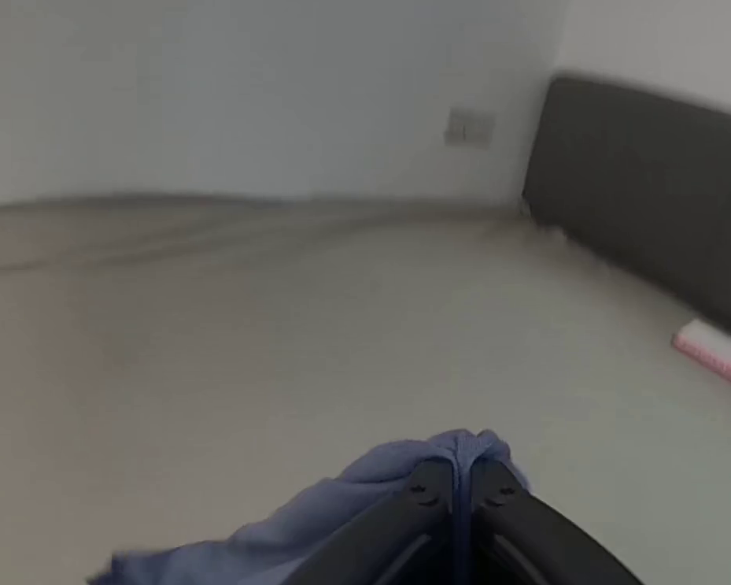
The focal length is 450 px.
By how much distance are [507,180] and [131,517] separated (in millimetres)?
1442

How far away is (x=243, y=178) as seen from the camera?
3.806ft

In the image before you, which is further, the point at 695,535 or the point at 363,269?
the point at 363,269

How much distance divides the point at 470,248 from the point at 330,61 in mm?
613

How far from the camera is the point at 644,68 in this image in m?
0.983

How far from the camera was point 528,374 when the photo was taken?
63.0 cm

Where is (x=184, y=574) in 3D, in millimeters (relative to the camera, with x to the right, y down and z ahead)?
(-159, 226, 308)

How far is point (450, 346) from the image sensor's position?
678 millimetres

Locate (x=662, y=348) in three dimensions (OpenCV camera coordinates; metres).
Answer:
(0.561, 0.115, 0.723)

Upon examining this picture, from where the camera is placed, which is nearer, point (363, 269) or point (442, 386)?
point (442, 386)

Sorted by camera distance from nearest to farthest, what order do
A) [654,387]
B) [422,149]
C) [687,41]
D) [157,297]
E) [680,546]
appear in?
[680,546] → [654,387] → [157,297] → [687,41] → [422,149]

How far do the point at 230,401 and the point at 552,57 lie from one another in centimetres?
140.4

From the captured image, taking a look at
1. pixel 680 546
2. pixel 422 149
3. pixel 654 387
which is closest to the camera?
pixel 680 546

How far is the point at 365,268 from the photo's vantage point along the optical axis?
0.881 metres

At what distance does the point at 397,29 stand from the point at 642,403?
1.086m

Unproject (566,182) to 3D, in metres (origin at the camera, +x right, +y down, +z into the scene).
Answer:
(0.611, -0.343, 1.252)

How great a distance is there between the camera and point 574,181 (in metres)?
1.217

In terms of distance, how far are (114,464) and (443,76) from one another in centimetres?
122.5

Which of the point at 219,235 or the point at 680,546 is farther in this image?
the point at 219,235

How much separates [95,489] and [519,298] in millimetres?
764

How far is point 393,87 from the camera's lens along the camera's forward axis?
1.169 metres

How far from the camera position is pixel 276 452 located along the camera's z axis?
1.535 ft

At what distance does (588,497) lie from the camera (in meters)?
0.424
